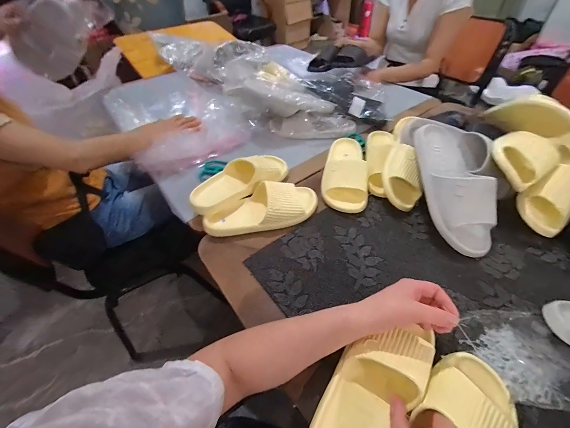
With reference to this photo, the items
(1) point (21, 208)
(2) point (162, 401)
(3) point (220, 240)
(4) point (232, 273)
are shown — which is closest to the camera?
(2) point (162, 401)

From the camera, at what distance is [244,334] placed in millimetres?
384

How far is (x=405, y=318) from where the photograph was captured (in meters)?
0.342

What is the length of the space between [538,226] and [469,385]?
1.254ft

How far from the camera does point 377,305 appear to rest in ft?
1.157

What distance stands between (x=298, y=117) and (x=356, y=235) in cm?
42.3

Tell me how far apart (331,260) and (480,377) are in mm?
268

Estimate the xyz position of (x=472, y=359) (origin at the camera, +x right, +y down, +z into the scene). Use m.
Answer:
(0.262, 0.203, 0.373)

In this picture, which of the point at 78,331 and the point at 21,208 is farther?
the point at 78,331

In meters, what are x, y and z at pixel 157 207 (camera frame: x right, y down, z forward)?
(-0.425, -0.022, 0.887)

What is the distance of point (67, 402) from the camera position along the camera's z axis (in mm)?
222

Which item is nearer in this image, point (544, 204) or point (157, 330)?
point (544, 204)

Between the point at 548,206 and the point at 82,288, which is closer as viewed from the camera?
the point at 548,206

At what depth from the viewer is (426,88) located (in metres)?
1.242

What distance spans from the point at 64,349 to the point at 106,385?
1.208m

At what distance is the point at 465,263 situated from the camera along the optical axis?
517 mm

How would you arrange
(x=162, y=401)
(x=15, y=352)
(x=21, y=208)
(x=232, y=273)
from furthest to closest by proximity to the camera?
(x=15, y=352), (x=21, y=208), (x=232, y=273), (x=162, y=401)

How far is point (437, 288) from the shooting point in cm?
37.3

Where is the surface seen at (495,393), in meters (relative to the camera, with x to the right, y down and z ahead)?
(0.271, 0.230, 0.343)

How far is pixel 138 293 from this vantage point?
1.180 metres

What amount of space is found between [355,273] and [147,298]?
1061mm

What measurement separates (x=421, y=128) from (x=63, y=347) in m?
1.516

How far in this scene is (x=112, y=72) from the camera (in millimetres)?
1114
